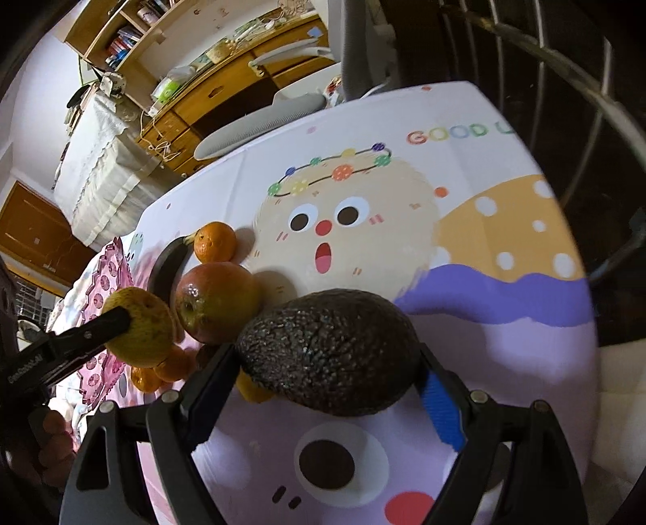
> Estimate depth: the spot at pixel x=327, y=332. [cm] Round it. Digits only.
9
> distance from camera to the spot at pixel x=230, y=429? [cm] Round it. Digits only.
17
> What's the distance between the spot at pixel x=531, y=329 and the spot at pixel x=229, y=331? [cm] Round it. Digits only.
20
